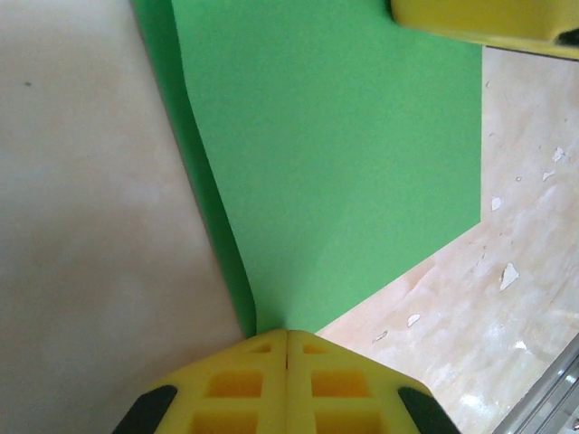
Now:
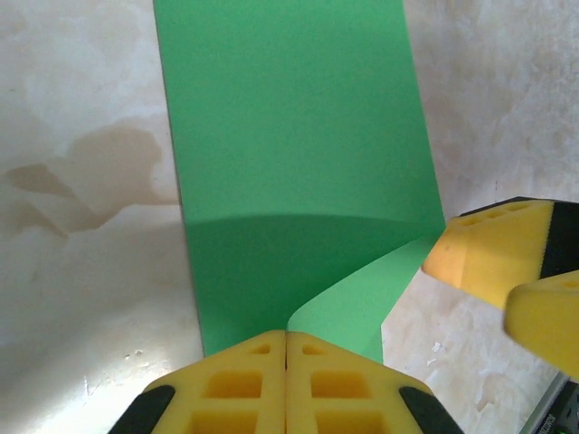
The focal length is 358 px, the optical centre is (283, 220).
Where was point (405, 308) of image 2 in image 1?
[526, 86]
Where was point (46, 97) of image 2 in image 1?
out of view
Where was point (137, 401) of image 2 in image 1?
on the gripper
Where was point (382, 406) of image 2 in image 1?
on the gripper
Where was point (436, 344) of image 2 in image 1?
[558, 150]
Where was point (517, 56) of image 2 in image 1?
out of view
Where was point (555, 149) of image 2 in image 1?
out of view
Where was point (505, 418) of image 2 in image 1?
out of view
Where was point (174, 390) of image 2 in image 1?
on the gripper
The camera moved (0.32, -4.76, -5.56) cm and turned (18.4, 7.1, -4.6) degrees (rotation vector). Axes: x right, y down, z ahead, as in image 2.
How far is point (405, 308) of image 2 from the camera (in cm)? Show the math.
Match in image 1: (526, 86)
Lens distortion: small
Corrected for the turn = (526, 86) rotated by (-18.4, -7.1, 4.6) degrees = (459, 227)
Disparity in y = 227 - 308 = -81 px
Pixels from centre = 227 - 220 = 7 px
Depth = (focal length * move down - pixels from centre * move ahead) / disparity = (358 * (-4.76) - 7 * (-5.56)) / (-81) = (-1704.08 - (-38.92)) / (-81) = -1665.16 / (-81) = 20.6 cm
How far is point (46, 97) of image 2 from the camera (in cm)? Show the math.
Match in image 1: out of view, so can't triangulate
Depth ~ 9.3 cm
